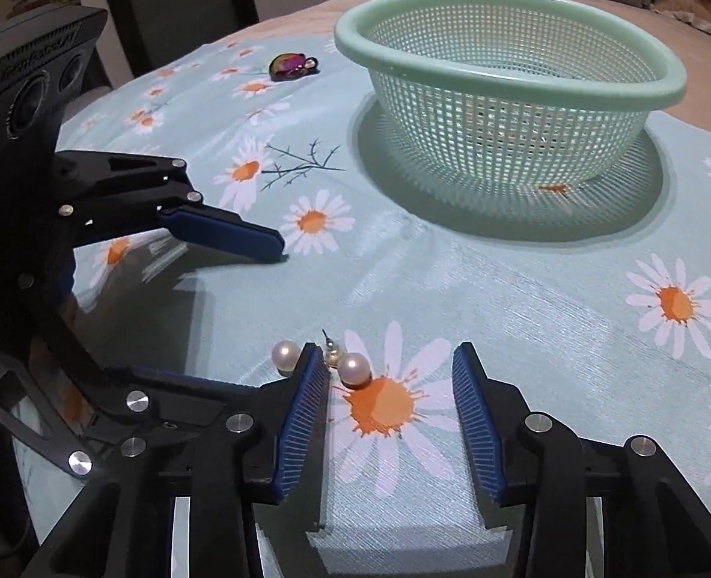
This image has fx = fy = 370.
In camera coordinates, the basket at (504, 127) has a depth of 130mm.
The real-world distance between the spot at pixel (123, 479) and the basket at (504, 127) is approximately 167mm.
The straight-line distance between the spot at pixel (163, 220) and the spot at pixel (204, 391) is 81mm.
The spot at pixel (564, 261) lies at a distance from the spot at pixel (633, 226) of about 51mm.
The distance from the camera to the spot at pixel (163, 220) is 145mm.
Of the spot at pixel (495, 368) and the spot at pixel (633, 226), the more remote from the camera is the spot at pixel (633, 226).
